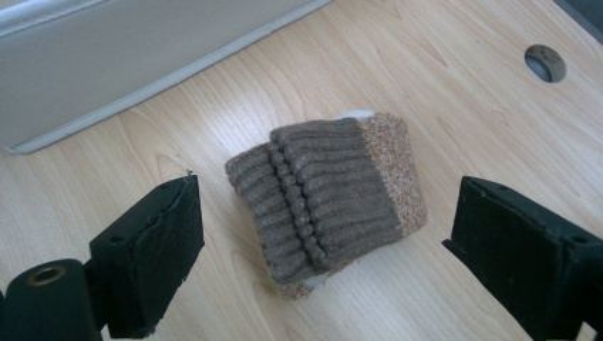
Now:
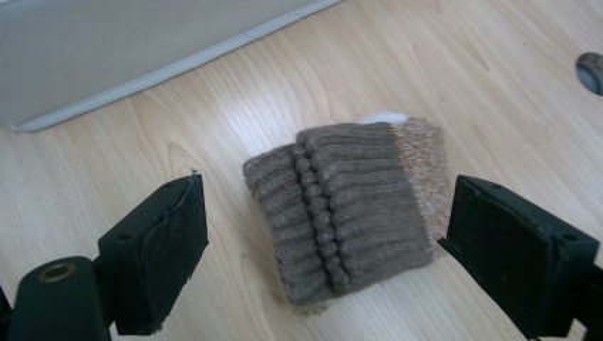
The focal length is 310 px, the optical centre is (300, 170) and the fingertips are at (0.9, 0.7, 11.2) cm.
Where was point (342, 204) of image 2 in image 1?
[314, 189]
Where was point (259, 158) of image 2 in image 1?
[239, 157]
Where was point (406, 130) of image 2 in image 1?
[370, 123]
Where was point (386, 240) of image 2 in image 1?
[357, 220]
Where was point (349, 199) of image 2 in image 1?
[320, 185]
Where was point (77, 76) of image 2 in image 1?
[68, 98]
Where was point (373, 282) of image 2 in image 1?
[349, 257]
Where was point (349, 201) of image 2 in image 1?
[320, 186]
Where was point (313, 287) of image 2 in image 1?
[295, 266]
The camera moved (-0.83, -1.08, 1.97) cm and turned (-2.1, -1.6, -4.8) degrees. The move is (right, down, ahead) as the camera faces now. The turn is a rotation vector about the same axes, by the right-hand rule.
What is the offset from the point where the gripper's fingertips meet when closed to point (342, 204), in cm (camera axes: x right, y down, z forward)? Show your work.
In image 1: (314, 189)
Lens distortion: small
With the camera's turn undone = (314, 189) rotated by (2.1, 1.6, 4.8) degrees = (321, 179)
Parallax in y = 179 - 204 = -25 px
Pixels from centre = 179 - 170 = 9 px
Depth = (focal length * move down - pixels from centre * move ahead) / parallax = (310 * (-1.08) - 9 * 1.97) / (-25) = (-334.8 - 17.73) / (-25) = -352.53 / (-25) = 14.1 cm
Right of the camera = (x - centre x) * depth / focal length = (342 - 300) * 14.1 / 310 = 1.9 cm
Down from the camera = (y - centre y) * depth / focal length = (204 - 170) * 14.1 / 310 = 1.5 cm
From the fingertips = (right, down, depth) - fingertips = (1.9, 1.5, 14.1) - (0.9, 0.7, 11.2) = (1.0, 0.8, 2.9) cm
Between the fingers? no
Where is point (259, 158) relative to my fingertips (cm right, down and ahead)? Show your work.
In image 1: (239, 157)
Lens distortion: small
With the camera's turn undone = (239, 157) rotated by (2.1, 1.6, 4.8) degrees = (250, 141)
Parallax in y = 141 - 158 = -17 px
Pixels from centre = 141 - 170 = -29 px
Depth = (focal length * move down - pixels from centre * move ahead) / parallax = (310 * (-1.08) - (-29) * 1.97) / (-17) = (-334.8 - (-57.13)) / (-17) = -277.67 / (-17) = 16.3 cm
Right of the camera = (x - centre x) * depth / focal length = (259 - 300) * 16.3 / 310 = -2.2 cm
Down from the camera = (y - centre y) * depth / focal length = (158 - 170) * 16.3 / 310 = -0.6 cm
From the fingertips = (right, down, depth) - fingertips = (-2.2, -0.6, 16.3) - (0.9, 0.7, 11.2) = (-3.1, -1.3, 5.1) cm
Between the fingers? no
